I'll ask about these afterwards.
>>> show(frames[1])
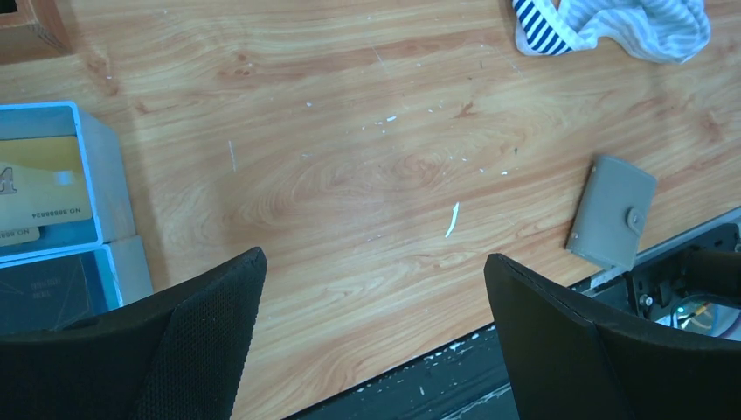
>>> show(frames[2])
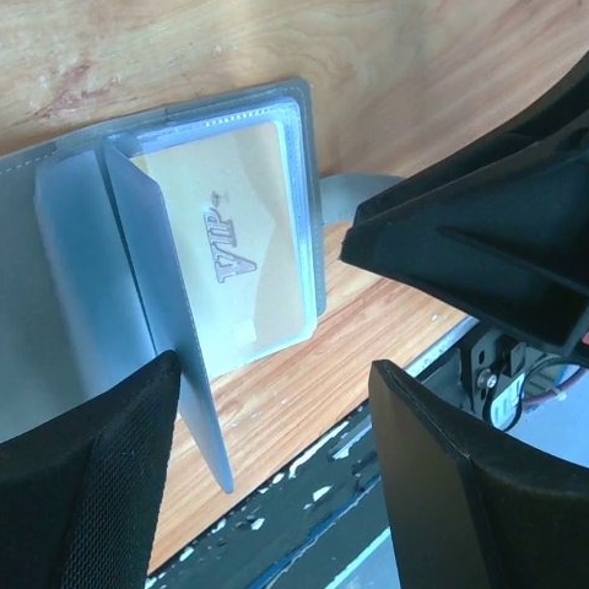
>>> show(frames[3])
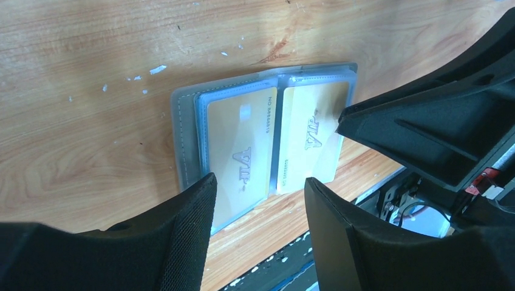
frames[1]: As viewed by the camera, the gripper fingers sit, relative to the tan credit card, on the right.
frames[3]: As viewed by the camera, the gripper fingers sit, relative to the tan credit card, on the left.
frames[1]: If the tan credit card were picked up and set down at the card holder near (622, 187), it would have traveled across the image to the right.
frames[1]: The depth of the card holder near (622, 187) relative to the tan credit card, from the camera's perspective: farther.
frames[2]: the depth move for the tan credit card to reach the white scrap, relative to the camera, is farther
